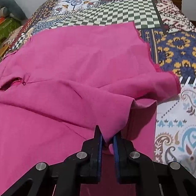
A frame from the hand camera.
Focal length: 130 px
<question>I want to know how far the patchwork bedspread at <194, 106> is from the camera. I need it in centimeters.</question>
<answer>11.0cm</answer>
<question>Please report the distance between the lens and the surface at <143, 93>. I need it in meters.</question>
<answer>0.112m</answer>
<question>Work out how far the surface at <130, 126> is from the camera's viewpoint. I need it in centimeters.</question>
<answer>11.6cm</answer>
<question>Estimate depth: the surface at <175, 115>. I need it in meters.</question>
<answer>0.115m</answer>
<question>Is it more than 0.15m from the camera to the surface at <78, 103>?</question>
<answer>No</answer>
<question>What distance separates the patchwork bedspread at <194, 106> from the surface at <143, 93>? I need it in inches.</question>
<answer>2.4in</answer>
